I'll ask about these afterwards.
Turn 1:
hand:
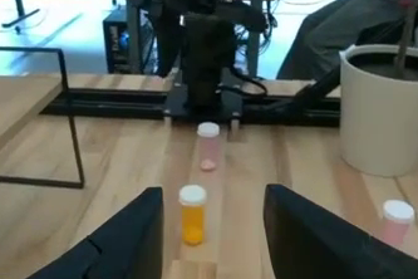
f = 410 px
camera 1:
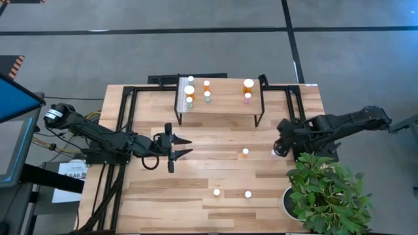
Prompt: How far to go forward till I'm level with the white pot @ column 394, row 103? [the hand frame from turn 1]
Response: approx. 35.5 cm

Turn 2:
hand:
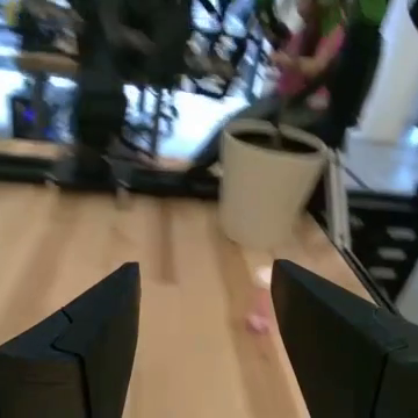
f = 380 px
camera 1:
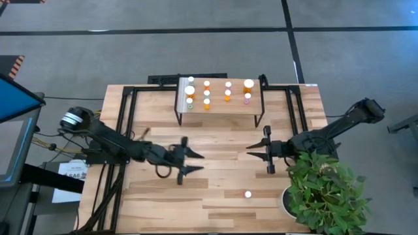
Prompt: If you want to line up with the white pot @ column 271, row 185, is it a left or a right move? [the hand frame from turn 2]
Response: right

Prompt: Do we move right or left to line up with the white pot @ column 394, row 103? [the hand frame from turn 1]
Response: right

